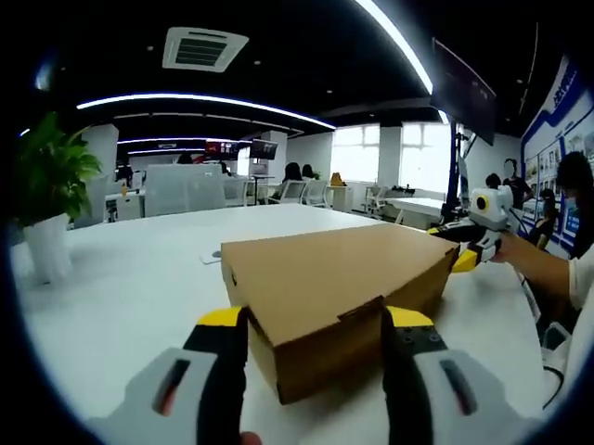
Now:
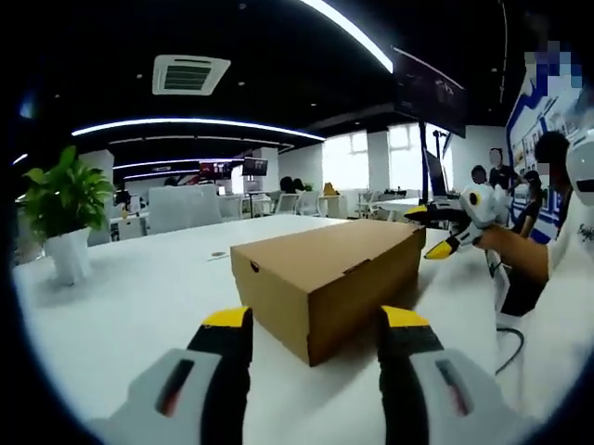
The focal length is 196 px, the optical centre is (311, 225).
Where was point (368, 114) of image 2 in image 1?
[383, 108]
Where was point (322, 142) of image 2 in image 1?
[333, 131]
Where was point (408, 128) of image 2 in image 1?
[423, 126]
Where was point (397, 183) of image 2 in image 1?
[406, 180]
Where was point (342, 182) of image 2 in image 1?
[349, 173]
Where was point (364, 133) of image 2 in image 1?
[377, 126]
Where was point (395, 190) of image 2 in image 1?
[404, 187]
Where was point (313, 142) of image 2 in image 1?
[323, 130]
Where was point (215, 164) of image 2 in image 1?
[223, 144]
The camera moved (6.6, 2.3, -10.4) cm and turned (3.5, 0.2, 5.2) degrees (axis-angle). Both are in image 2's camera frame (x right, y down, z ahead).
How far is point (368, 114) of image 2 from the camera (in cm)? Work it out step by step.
Match in image 1: (383, 108)
Lens distortion: too large to triangulate
Depth by eye ≈ 387.9 cm
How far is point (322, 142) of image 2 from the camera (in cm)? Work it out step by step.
Match in image 1: (333, 131)
Lens distortion: too large to triangulate
Depth by eye ≈ 579.4 cm
